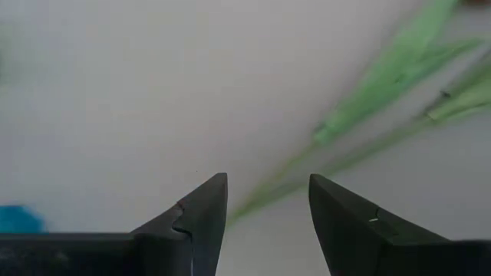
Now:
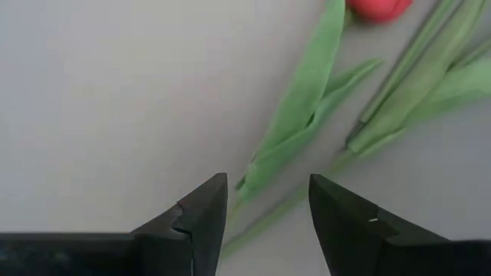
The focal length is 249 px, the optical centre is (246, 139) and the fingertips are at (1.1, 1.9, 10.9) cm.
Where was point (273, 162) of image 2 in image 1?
[357, 110]
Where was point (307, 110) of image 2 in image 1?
[398, 70]
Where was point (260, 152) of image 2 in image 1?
[344, 101]
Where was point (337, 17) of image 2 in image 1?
out of view
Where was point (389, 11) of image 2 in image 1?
out of view
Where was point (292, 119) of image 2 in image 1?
[383, 75]
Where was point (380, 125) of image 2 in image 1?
[464, 99]
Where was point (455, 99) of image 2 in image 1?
out of view
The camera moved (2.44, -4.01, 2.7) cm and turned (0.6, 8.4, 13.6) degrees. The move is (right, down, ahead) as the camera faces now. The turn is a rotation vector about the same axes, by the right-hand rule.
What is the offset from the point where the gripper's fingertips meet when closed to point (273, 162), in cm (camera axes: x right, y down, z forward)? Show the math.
Match in image 1: (357, 110)
Lens distortion: small
With the camera's turn undone = (357, 110) rotated by (-0.6, -8.4, -13.6) degrees = (307, 94)
Parallax in y = 94 - 162 = -68 px
Pixels from centre = 94 - 139 = -45 px
Depth = (focal length * move down - pixels from centre * move ahead) / parallax = (249 * (-4.01) - (-45) * 2.7) / (-68) = (-998.49 - (-121.5)) / (-68) = -876.99 / (-68) = 12.9 cm
Right of the camera = (x - centre x) * depth / focal length = (273 - 246) * 12.9 / 249 = 1.4 cm
Down from the camera = (y - centre y) * depth / focal length = (162 - 139) * 12.9 / 249 = 1.2 cm
From the fingertips = (right, down, depth) - fingertips = (1.4, 1.2, 12.9) - (1.1, 1.9, 10.9) = (0.3, -0.7, 2.0) cm
Between the fingers? no
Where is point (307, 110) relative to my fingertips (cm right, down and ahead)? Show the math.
Match in image 1: (398, 70)
Lens distortion: small
With the camera's turn undone = (398, 70) rotated by (-0.6, -8.4, -13.6) degrees = (333, 50)
Parallax in y = 50 - 110 = -60 px
Pixels from centre = 50 - 139 = -89 px
Depth = (focal length * move down - pixels from centre * move ahead) / parallax = (249 * (-4.01) - (-89) * 2.7) / (-60) = (-998.49 - (-240.3)) / (-60) = -758.19 / (-60) = 12.6 cm
Right of the camera = (x - centre x) * depth / focal length = (307 - 246) * 12.6 / 249 = 3.1 cm
Down from the camera = (y - centre y) * depth / focal length = (110 - 139) * 12.6 / 249 = -1.5 cm
From the fingertips = (right, down, depth) - fingertips = (3.1, -1.5, 12.6) - (1.1, 1.9, 10.9) = (2.0, -3.4, 1.7) cm
Between the fingers? no
